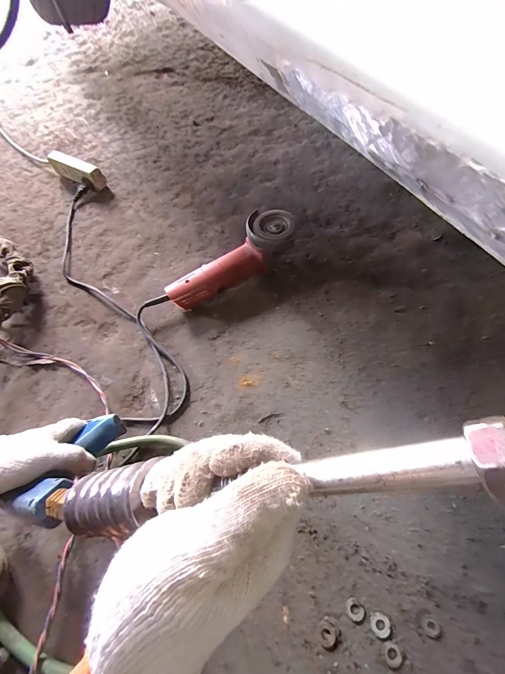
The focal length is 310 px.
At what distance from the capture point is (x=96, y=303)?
648mm

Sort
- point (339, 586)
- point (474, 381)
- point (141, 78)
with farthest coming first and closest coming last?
1. point (141, 78)
2. point (474, 381)
3. point (339, 586)

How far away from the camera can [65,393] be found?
1.824ft

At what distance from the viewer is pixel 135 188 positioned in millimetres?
784

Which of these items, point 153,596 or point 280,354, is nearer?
point 153,596

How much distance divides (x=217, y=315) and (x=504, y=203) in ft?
1.762

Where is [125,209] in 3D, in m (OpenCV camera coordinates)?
(-0.311, -0.312, 0.760)

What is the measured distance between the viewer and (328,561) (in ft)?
1.424

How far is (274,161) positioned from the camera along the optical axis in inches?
31.99

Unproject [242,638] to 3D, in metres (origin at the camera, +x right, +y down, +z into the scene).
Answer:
(-0.013, 0.388, 0.401)

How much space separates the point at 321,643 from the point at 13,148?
4.309 ft

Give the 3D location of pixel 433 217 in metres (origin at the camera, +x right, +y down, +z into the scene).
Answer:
(0.424, -0.280, 0.729)

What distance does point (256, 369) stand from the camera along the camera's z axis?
56.5 centimetres

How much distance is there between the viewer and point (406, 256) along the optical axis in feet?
2.193

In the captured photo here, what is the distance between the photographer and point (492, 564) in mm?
432

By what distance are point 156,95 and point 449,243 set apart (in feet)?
3.035

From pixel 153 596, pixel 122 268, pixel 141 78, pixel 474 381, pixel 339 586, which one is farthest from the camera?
pixel 141 78

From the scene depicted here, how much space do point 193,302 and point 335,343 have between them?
282 millimetres

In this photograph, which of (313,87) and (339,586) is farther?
(339,586)

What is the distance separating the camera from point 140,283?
0.659 m

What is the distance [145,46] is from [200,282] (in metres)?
1.014

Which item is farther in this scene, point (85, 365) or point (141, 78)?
point (141, 78)

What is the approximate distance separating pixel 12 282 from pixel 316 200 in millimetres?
681
